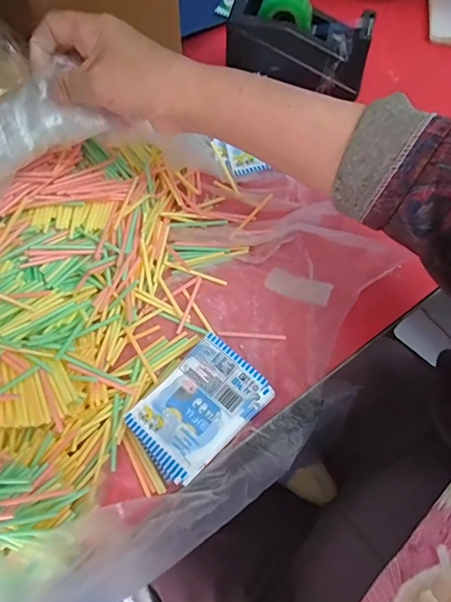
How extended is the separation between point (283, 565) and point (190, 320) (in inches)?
9.51

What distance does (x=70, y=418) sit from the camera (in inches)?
13.32

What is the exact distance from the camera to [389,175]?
0.266m

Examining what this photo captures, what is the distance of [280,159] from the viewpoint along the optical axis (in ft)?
0.988

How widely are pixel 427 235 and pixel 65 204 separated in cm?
29.9

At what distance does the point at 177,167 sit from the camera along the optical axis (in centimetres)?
44.3

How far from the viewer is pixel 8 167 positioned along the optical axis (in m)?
0.288

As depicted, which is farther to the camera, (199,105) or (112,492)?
(112,492)

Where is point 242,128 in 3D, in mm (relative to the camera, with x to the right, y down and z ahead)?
(12, -123, 295)

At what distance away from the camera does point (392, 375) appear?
0.486m

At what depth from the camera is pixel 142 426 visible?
13.19 inches

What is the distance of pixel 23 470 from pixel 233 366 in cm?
17.9

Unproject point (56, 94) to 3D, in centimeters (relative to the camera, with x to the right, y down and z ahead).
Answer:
(-12.3, -15.0, 30.0)

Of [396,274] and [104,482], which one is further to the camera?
[396,274]

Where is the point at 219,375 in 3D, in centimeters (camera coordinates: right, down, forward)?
(-0.6, 6.4, 35.4)

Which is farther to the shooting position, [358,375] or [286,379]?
[358,375]

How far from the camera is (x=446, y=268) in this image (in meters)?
0.287

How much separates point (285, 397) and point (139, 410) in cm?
12.3

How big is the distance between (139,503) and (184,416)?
7.3 cm

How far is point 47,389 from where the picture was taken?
0.328 metres

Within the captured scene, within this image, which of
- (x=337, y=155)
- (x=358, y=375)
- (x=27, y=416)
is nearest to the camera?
(x=337, y=155)

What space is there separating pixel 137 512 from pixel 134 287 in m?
0.187

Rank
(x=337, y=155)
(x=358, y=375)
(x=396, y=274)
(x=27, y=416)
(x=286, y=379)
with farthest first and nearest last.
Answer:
(x=358, y=375) → (x=396, y=274) → (x=286, y=379) → (x=27, y=416) → (x=337, y=155)
